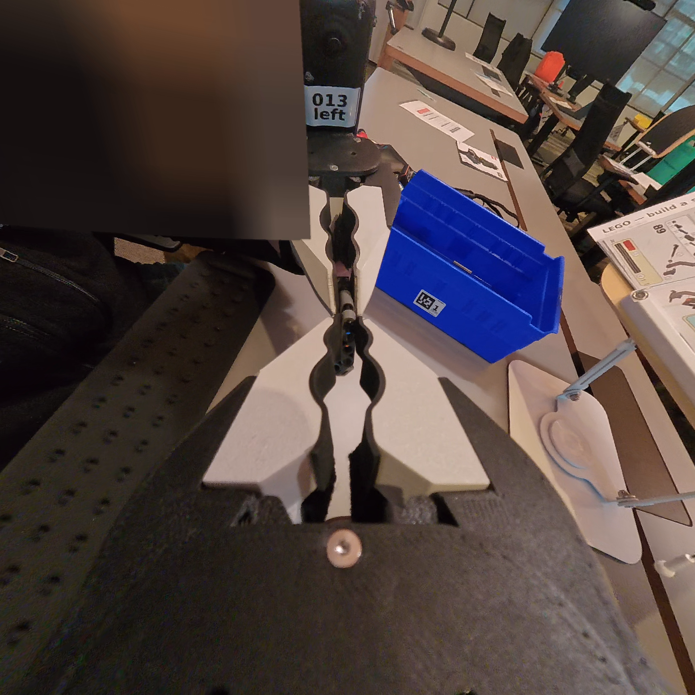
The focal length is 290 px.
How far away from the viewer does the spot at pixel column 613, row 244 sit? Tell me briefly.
Roughly 34.3 centimetres.
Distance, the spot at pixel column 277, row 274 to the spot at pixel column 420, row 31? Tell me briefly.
265.3 centimetres
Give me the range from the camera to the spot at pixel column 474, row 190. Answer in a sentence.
It's about 84.1 centimetres away.
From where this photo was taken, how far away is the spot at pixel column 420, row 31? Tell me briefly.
Looks like 198.1 centimetres.
